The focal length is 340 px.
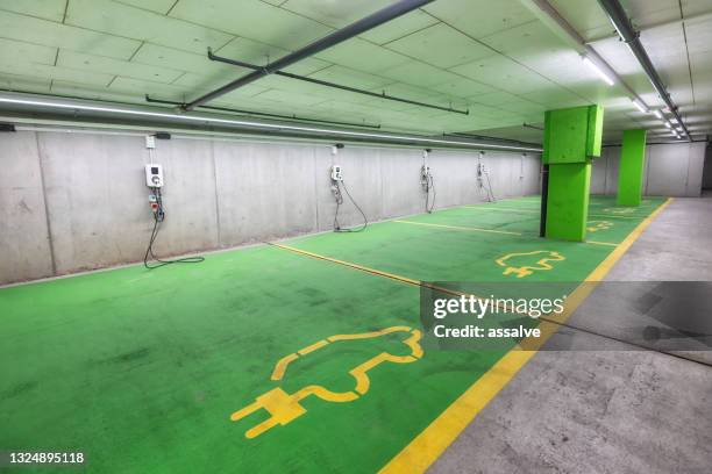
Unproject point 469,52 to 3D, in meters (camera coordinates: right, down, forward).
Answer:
(1.31, -2.13, 3.98)

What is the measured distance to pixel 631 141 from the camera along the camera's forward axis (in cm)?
1290

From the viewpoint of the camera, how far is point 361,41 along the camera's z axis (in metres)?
3.53

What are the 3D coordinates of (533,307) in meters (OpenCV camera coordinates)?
(2.01, 0.80, 3.90)

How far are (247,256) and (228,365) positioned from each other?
14.2 feet

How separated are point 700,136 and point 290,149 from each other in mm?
18558

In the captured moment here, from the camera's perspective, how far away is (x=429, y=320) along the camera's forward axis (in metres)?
3.68

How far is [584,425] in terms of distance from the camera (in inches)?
82.2

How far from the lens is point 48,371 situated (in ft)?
9.68

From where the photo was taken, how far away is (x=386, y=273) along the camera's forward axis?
5438mm

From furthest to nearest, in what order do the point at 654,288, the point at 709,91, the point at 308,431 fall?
1. the point at 709,91
2. the point at 654,288
3. the point at 308,431

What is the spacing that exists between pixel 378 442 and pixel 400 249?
5.27 meters

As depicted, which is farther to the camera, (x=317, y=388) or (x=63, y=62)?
(x=63, y=62)

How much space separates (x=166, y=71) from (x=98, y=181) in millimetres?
3142

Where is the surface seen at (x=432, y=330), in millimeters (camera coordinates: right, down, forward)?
(761, 935, 3438)

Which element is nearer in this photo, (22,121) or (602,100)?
(22,121)

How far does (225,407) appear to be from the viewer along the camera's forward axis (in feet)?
7.84

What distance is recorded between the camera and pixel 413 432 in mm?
2076

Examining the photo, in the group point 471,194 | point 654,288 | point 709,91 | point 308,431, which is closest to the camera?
point 308,431

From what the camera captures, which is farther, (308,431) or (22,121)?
(22,121)

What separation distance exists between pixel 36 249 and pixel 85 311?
2361mm

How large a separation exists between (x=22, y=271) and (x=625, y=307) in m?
8.50

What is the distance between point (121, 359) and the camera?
311cm
